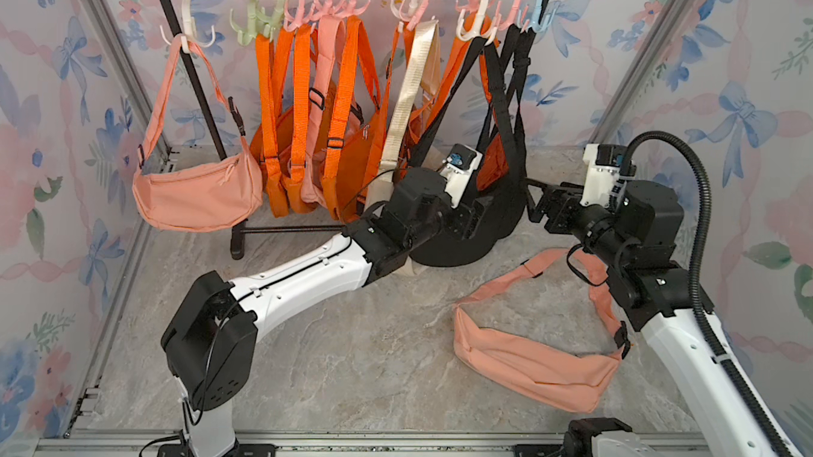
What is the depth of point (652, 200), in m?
0.541
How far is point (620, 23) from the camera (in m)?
0.991
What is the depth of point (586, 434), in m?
0.661
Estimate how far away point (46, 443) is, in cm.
79.1
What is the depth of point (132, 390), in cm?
84.0
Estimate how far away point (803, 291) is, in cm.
68.2
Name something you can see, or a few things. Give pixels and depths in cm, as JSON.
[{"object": "white hook", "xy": [190, 35], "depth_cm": 73.2}]
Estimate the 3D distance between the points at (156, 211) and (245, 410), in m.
0.418
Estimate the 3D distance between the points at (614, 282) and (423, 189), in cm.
26.0
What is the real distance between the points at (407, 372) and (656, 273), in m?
0.482
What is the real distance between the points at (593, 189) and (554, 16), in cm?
50.1
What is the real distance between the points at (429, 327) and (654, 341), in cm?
45.9
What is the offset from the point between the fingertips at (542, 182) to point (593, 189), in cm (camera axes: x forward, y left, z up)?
-10.1, -3.2, -1.3
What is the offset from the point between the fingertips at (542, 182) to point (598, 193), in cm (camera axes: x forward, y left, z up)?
-10.0, -4.0, -2.0
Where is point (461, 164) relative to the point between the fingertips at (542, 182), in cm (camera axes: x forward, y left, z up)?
-9.1, 15.6, 2.3
